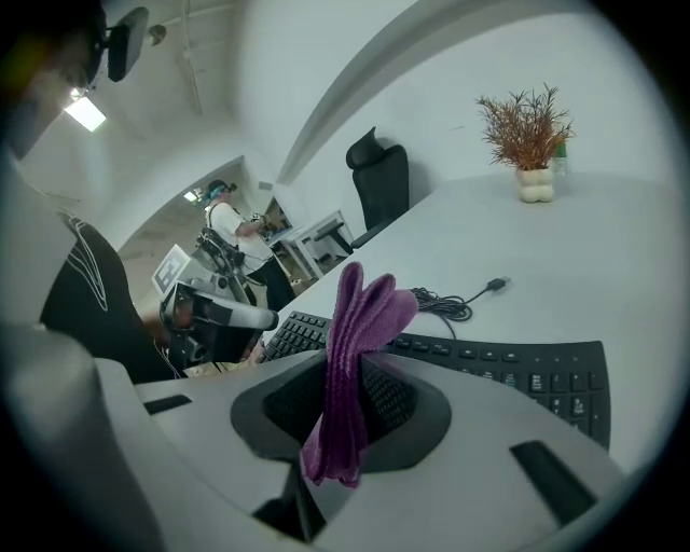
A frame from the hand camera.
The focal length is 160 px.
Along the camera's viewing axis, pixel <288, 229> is 295.0cm out.
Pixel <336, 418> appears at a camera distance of 8.1cm.
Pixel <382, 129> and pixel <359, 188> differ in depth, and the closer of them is pixel <382, 129>.
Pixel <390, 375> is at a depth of 7.0cm.
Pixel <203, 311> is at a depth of 16.0cm.
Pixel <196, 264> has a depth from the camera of 18.5cm.
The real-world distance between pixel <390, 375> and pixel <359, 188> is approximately 120.2cm.
